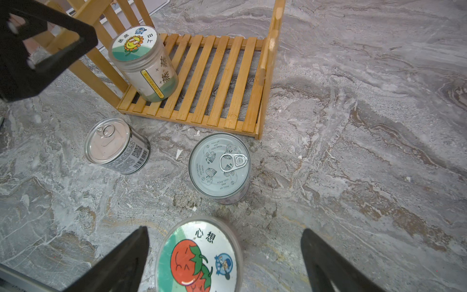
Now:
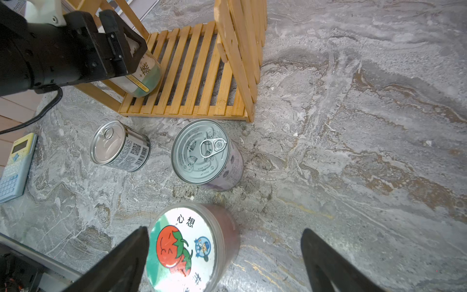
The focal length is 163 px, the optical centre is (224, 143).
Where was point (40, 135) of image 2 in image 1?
[7, 118]
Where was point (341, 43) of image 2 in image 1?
[341, 81]
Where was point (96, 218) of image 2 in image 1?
[78, 222]
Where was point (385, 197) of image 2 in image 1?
[375, 222]
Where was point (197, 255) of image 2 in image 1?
[217, 272]
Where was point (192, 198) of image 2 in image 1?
[194, 209]
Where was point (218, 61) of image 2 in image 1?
[230, 75]
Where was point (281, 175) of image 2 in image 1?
[286, 194]
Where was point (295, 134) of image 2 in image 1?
[300, 157]
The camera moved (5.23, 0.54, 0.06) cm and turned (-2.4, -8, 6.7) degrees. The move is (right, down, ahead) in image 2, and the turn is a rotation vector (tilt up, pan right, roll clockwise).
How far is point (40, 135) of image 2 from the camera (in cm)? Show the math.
In image 1: (7, 118)
Lens distortion: small
With the camera's turn undone = (7, 118) rotated by (2.4, 8, -6.7) degrees = (58, 136)
Disparity in x = 58 - 40 = 18 px
Pixels from centre = 58 - 224 = -166 px
Depth = (focal length * move right - pixels from centre * move ahead) / disparity = (163 * 5.23 - (-166) * 0.06) / 18 = (852.49 - (-9.96)) / 18 = 862.45 / 18 = 47.9 cm
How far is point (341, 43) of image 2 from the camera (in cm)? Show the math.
In image 1: (341, 81)
Lens distortion: small, but non-square pixels can throw off triangulation
Depth by eye: about 26.6 cm
